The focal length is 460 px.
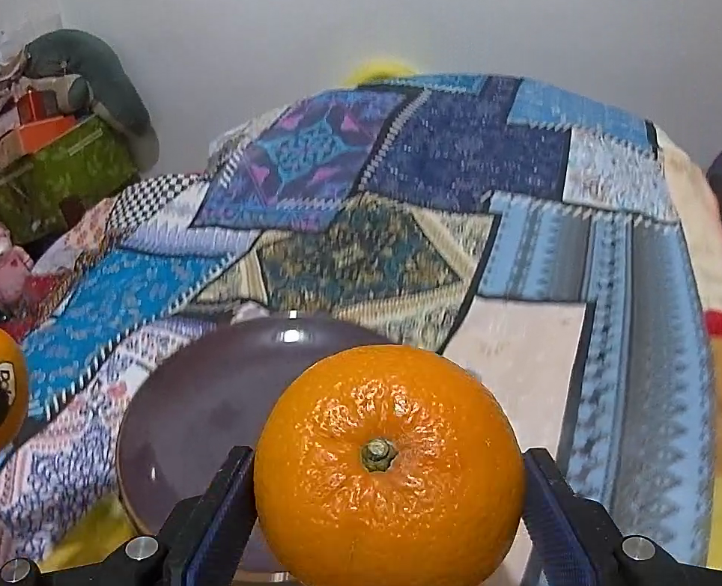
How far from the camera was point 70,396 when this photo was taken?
0.308 m

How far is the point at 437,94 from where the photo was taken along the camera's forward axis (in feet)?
1.955

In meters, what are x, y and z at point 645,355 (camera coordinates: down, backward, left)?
(0.034, -0.238, -0.170)

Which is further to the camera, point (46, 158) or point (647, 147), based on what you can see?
point (46, 158)

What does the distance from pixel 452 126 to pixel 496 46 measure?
0.852 m

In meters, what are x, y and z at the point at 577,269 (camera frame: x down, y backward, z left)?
(-0.022, -0.349, -0.175)

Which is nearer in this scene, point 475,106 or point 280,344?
point 280,344

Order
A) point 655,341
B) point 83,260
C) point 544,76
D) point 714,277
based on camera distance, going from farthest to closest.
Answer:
point 544,76, point 83,260, point 714,277, point 655,341

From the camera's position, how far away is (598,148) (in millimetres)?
457

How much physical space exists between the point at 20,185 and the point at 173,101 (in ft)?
1.988

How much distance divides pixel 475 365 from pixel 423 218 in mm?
188

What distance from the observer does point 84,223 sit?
1.009 meters

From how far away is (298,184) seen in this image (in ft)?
1.735

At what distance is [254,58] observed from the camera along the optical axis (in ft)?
4.340

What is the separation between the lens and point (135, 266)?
530 mm

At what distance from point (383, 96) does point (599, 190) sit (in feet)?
1.041

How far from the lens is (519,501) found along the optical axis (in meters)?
0.092
